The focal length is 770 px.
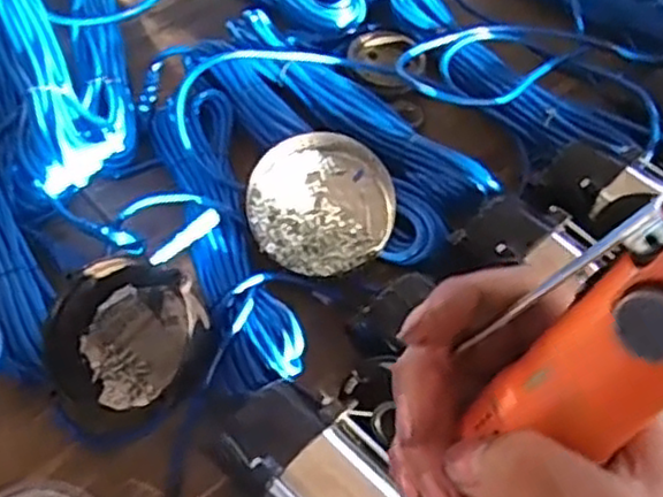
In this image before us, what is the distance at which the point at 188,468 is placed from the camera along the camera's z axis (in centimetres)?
62.9

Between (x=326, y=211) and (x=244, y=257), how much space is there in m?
0.09

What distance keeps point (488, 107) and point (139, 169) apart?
37.3 cm

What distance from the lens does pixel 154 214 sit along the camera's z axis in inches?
29.01

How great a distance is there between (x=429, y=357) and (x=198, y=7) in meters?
0.84

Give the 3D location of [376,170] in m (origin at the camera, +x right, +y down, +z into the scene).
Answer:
(0.043, -0.074, 0.738)

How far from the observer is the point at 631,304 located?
0.19 meters

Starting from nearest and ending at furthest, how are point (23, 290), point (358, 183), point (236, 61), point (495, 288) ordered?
1. point (495, 288)
2. point (23, 290)
3. point (358, 183)
4. point (236, 61)

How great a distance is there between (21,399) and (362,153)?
37.3 cm

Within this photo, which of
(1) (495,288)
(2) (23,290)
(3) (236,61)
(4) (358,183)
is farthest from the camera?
(3) (236,61)

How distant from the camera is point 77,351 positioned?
657 mm

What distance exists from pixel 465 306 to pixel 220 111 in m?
0.63

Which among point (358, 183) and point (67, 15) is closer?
point (358, 183)

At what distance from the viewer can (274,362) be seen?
0.64m

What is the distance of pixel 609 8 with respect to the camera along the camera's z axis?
3.143ft

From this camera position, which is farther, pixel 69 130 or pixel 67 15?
pixel 67 15

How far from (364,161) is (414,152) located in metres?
0.07

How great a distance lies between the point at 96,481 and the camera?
2.025 feet

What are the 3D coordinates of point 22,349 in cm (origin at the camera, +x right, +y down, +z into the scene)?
(-26.3, 8.6, 65.0)

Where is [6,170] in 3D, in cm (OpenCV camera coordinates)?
(-32.1, -7.7, 75.9)

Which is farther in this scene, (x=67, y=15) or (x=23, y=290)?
(x=67, y=15)

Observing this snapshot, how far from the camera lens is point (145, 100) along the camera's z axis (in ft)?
2.71

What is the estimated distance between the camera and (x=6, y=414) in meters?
0.64
